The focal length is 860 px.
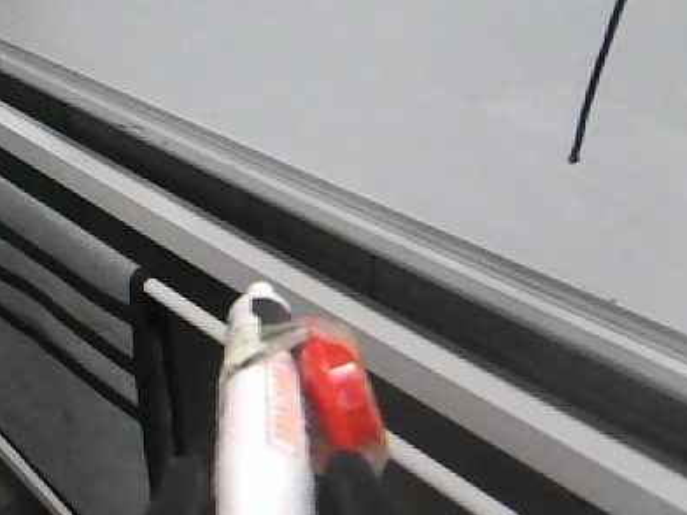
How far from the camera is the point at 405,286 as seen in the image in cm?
32.9

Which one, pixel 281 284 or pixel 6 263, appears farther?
pixel 6 263

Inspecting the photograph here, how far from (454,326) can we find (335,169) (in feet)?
0.247

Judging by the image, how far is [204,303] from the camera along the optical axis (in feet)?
1.468

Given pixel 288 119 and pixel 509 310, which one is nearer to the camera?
pixel 509 310

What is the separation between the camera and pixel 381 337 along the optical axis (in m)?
0.338

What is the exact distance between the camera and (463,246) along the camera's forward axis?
298 millimetres

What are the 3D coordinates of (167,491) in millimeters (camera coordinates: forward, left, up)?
(98, 21, -27)

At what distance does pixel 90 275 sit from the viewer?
0.511 metres

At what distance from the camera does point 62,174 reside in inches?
19.46

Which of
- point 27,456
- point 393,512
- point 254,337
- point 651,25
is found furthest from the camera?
point 27,456

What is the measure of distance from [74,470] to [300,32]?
1.475 feet

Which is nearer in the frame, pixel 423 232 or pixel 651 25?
pixel 651 25

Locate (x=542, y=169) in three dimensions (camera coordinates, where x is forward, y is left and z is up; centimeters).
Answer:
(26.8, -6.0, 2.7)

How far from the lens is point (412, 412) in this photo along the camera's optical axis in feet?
1.148

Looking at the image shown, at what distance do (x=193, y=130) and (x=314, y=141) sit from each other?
8.1 centimetres

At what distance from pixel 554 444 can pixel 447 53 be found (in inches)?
5.23

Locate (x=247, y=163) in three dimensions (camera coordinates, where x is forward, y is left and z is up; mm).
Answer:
(369, 41, 40)

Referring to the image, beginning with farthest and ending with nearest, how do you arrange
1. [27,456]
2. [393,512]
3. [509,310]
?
[27,456] > [509,310] > [393,512]

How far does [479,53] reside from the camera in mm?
272

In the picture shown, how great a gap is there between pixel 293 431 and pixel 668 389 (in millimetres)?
170

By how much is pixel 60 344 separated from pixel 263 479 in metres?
0.503

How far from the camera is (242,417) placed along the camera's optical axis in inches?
4.85
